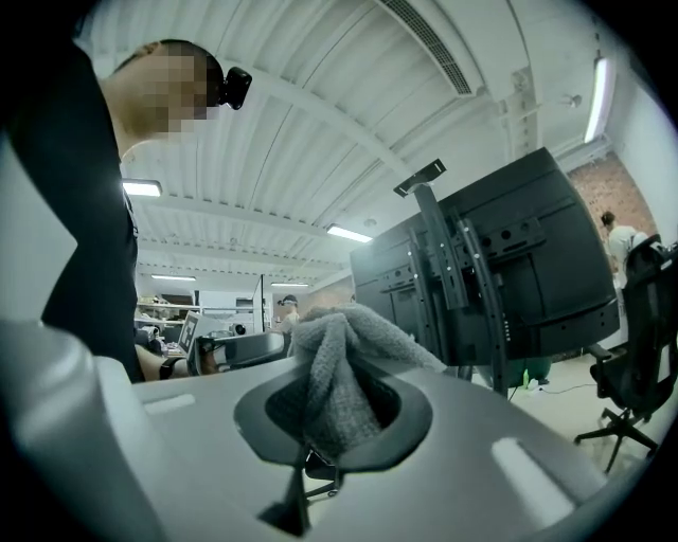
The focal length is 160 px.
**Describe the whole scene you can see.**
A grey cloth is bunched up in a dark-rimmed opening in a pale surface close to the camera. A person in dark clothing with a device strapped to their head stands on the left, and the back of a large black screen on a stand is on the right. Behind them is a workshop-like room with a white ribbed ceiling, strip lights, a black office chair and other people in the background.

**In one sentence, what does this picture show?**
It shows a fisheye view of an indoor workspace, with a grey cloth bunched in an opening in front, a person with a head-mounted device on the left and the back of a large black screen on the right.

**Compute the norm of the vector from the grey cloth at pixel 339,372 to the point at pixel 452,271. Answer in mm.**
568

